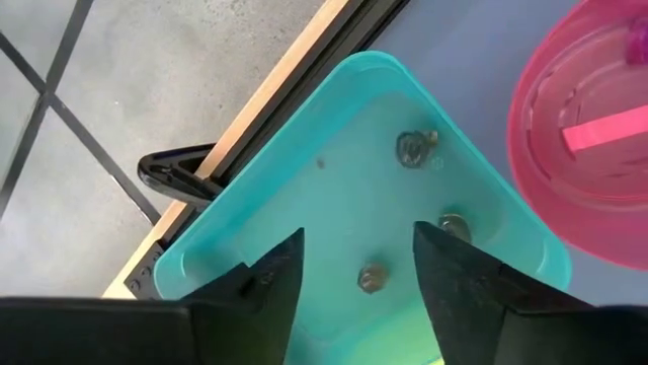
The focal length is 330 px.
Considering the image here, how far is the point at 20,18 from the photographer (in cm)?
142.4

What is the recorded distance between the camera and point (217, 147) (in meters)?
0.226

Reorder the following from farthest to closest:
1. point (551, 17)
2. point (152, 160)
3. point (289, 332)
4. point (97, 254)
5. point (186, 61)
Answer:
point (97, 254) > point (186, 61) > point (152, 160) > point (551, 17) > point (289, 332)

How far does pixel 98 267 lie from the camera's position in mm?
1606

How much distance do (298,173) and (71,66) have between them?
1655mm

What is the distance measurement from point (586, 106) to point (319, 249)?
6.77 inches

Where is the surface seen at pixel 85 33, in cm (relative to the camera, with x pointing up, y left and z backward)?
(61.5, 97.8, -131.4)

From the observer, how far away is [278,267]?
74 millimetres

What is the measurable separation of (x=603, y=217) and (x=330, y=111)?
0.148 metres

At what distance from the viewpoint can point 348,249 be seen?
0.223 m

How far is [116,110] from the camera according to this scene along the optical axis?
4.405ft

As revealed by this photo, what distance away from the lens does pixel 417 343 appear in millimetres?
216

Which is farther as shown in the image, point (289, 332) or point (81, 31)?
point (81, 31)

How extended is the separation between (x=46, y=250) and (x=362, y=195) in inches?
86.07

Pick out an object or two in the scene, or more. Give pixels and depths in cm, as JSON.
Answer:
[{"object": "teal bin", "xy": [334, 193], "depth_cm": 21.6}]

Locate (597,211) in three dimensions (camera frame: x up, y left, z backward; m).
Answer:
(-0.013, -0.136, -0.163)

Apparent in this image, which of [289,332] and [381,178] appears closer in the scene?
[289,332]

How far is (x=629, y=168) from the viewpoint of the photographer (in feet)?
0.520
